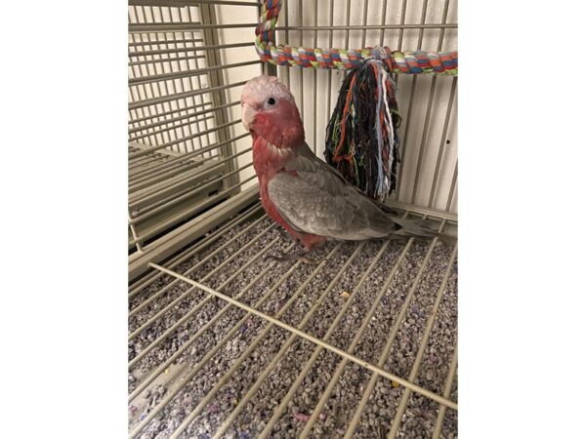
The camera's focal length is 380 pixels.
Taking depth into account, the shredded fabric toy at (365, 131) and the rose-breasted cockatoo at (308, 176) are 3.6 inches apart.
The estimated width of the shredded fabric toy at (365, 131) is 3.4 inches.
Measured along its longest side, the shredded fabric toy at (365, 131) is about 6.4 inches.
